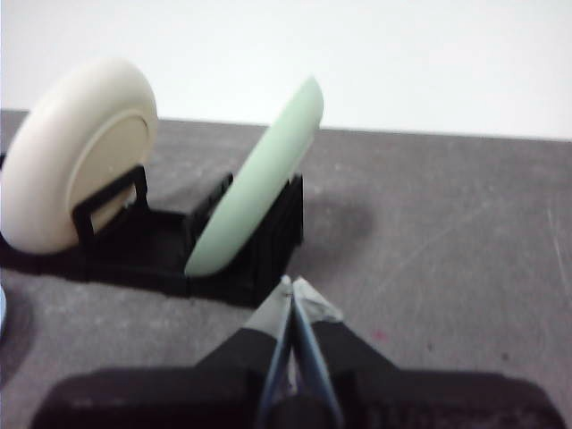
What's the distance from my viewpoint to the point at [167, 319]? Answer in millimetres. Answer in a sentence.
From the lens, the point at [167, 319] is about 335 mm away.
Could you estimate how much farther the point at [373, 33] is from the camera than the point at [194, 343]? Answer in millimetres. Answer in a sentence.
From the viewpoint, the point at [373, 33] is farther than the point at [194, 343] by approximately 384 mm.
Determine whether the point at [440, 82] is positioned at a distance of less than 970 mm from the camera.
yes
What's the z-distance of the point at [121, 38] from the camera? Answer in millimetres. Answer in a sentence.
The point at [121, 38] lies at roughly 795 mm from the camera.
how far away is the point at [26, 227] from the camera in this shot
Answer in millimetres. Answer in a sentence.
From where the picture was taken, the point at [26, 227] is about 313 mm away.
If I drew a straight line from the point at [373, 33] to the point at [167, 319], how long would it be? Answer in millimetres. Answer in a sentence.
The point at [373, 33] and the point at [167, 319] sit about 589 mm from each other.
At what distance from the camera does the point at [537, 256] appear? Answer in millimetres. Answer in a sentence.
The point at [537, 256] has a depth from the camera of 404 mm.
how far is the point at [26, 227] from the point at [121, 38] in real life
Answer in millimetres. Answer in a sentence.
A straight line from the point at [121, 38] to the point at [26, 227] would be 612 mm long.
